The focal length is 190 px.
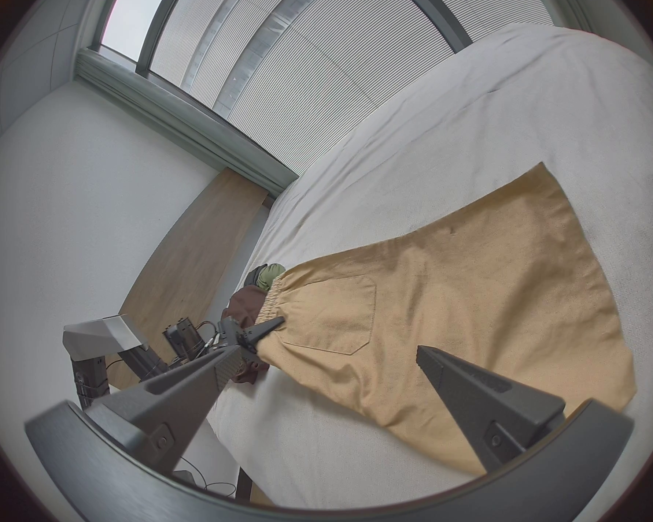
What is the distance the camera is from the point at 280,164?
4.046ft

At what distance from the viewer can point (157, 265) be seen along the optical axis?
76.1cm

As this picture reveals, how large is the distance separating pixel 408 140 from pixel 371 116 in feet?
2.02

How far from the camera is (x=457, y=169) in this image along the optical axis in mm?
260

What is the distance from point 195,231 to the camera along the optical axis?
0.95m

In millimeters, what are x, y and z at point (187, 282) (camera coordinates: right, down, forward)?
(-712, 113, 840)

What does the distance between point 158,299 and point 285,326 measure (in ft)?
2.81

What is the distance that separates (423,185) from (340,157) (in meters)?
0.59

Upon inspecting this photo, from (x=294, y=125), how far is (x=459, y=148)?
1.15m

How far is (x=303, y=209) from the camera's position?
2.460ft

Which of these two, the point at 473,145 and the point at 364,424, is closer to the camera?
the point at 364,424

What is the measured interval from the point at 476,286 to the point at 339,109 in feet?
4.13

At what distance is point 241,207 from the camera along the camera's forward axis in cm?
121.5

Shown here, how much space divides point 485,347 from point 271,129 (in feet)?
4.84

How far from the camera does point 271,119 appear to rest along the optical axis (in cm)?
105.1

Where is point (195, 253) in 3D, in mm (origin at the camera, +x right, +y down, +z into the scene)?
(-720, -34, 915)

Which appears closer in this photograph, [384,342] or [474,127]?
[384,342]

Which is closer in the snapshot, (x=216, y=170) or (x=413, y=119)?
(x=413, y=119)

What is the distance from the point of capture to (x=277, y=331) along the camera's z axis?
0.29 metres

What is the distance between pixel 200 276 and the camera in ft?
2.94

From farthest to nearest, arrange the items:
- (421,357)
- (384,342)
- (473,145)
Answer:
(473,145) → (384,342) → (421,357)

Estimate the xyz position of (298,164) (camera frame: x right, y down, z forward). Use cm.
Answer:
(-21.1, -71.1, 129.0)

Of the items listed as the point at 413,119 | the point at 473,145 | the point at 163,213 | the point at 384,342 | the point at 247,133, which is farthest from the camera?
the point at 247,133
